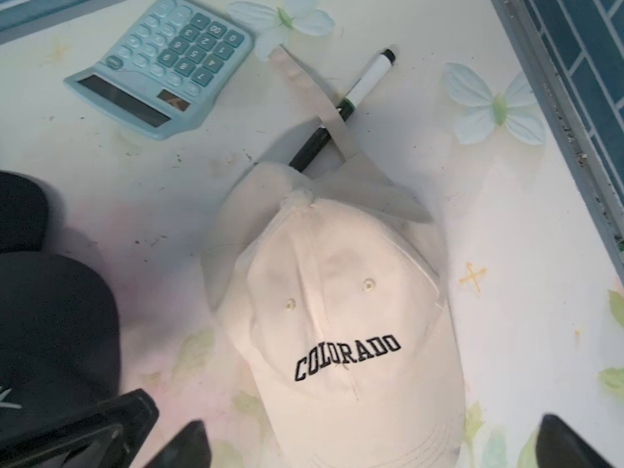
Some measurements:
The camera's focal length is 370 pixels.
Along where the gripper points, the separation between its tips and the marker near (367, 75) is 34 centimeters.
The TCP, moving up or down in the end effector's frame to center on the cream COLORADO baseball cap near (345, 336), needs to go 10 centimeters down.
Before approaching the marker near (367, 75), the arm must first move 0 centimeters to the right and 4 centimeters up.
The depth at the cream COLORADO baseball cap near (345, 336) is 27 centimeters.
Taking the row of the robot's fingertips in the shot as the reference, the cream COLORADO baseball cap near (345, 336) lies above it.
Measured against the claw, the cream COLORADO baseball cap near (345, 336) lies left.
